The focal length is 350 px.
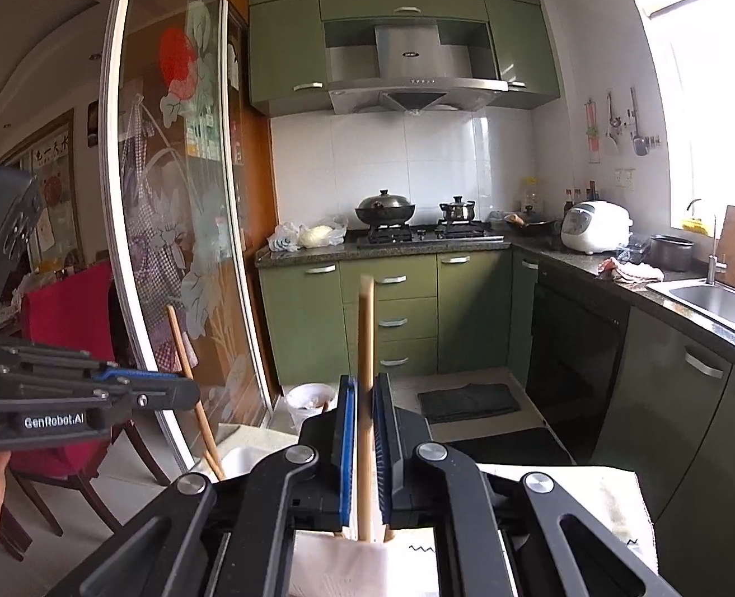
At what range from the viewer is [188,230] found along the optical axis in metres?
1.001

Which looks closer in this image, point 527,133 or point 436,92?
point 436,92

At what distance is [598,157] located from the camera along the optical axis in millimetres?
1396

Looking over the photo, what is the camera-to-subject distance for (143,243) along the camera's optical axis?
0.740 m

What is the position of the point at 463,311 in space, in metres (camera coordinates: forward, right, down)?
(1.692, 0.484, 0.062)

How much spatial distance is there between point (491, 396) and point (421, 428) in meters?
1.738

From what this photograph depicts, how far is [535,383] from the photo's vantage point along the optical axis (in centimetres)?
141.4

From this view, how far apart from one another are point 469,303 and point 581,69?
1.493 metres

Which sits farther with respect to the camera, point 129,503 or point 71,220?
point 71,220

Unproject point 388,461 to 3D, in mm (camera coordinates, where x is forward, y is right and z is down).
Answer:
(78, 5, 40)

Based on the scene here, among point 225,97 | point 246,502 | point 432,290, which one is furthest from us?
point 432,290

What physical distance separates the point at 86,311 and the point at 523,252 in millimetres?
1720

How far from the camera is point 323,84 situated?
150.8cm

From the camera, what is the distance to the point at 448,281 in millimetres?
1642

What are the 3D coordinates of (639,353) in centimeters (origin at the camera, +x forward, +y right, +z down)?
(72.0, 74.8, 14.5)

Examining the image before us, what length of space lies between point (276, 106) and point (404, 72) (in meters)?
0.726

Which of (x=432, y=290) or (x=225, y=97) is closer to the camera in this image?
(x=225, y=97)

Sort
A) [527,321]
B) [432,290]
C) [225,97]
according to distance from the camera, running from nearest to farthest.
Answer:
1. [225,97]
2. [527,321]
3. [432,290]

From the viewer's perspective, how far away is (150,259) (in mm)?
782

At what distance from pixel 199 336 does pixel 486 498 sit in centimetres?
113.2

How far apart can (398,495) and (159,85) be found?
113.1 centimetres

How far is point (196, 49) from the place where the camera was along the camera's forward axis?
3.048ft

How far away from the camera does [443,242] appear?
161.5cm
